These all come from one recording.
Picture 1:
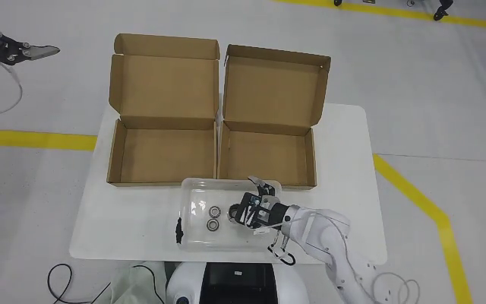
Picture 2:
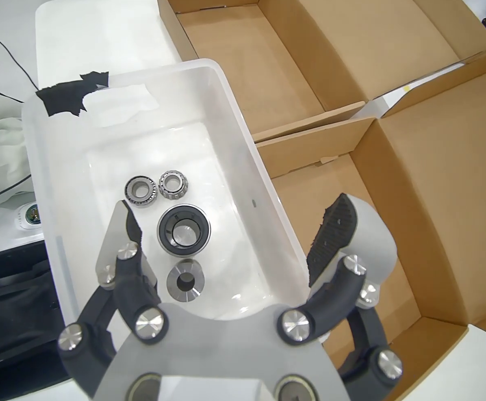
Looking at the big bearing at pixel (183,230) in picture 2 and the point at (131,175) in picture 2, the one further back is the point at (131,175) in picture 2.
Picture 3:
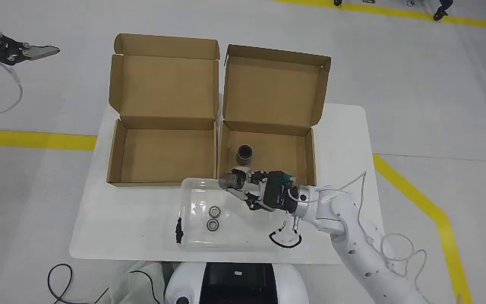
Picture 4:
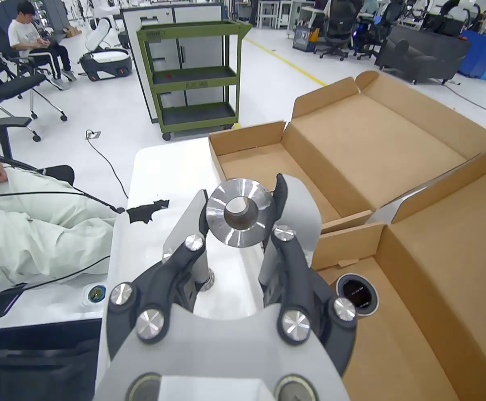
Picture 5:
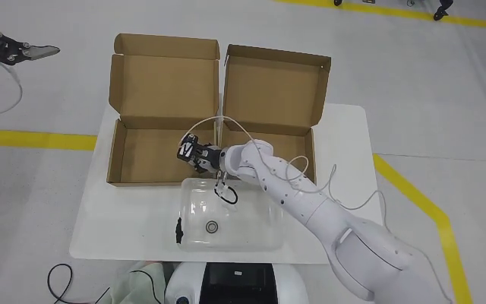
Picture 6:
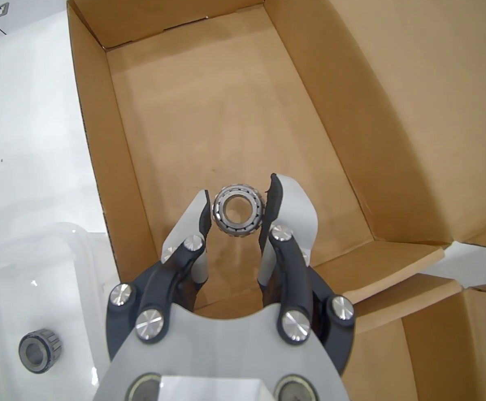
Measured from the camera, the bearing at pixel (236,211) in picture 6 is 179 millimeters away.
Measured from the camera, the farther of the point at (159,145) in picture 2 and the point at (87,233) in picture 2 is the point at (159,145) in picture 2.
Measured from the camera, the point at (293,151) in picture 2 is 255 millimeters away.
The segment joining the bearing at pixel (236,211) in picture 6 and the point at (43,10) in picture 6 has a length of 381 millimeters.
